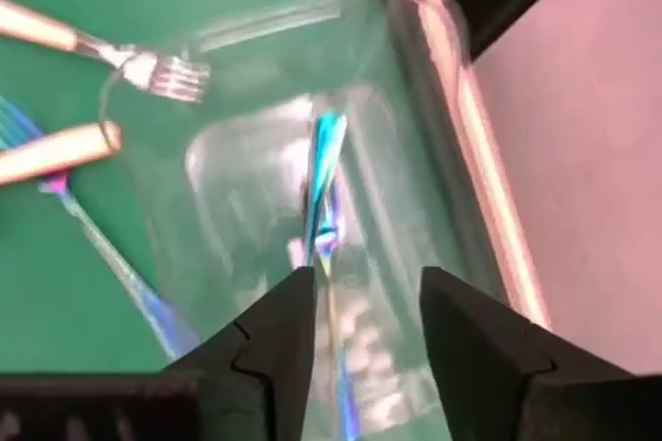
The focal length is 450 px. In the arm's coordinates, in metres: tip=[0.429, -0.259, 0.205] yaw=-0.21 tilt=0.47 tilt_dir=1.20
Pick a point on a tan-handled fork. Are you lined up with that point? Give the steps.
Tan-handled fork: pixel (173, 77)
Spot straight below the gripper: (310, 268)
Offset right in the picture ≈ -0.095 m
Offset up in the picture ≈ 0.130 m
Picture right, in the arm's axes = (cos(yaw), sin(yaw)) = (cos(-0.21), sin(-0.21)) = (0.978, -0.208)
Picture up, in the arm's axes = (-sin(yaw), cos(yaw)) = (0.208, 0.978)
Move = offset right · picture right + offset up · picture up = -0.095 · (0.978, -0.208) + 0.130 · (0.208, 0.978) = (-0.066, 0.147) m
Goal = tip + move = (0.429, -0.259) + (-0.066, 0.147) = (0.363, -0.112) m
Distance to move = √((-0.066)² + 0.147²) = 0.161 m
Lined up (within 0.02 m)? 0.161 ≥ 0.02, so no
